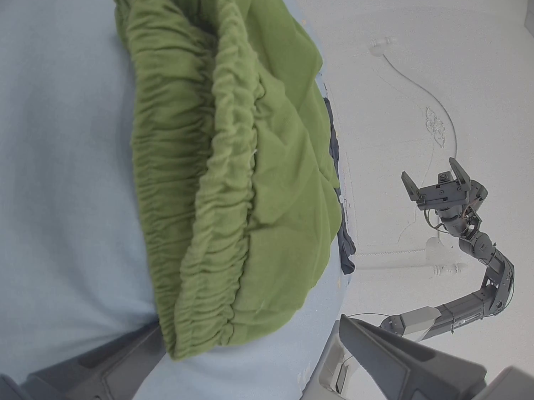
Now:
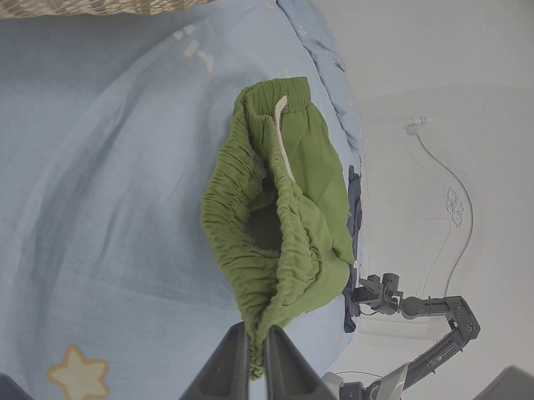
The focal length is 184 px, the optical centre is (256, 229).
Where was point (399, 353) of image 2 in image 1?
[400, 283]
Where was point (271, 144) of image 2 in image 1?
moved
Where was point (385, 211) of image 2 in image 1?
[361, 138]
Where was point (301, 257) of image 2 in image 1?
moved
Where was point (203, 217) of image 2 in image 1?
moved
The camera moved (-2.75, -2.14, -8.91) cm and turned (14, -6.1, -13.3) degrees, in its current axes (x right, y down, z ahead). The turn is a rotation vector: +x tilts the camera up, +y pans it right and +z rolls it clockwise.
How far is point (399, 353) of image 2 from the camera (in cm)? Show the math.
Same point in image 1: (400, 283)
Lens distortion: too large to triangulate
Estimated depth ≈ 63.4 cm
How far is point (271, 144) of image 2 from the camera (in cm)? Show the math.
Same point in image 1: it moved, so can't triangulate
Estimated depth ≈ 11.7 cm
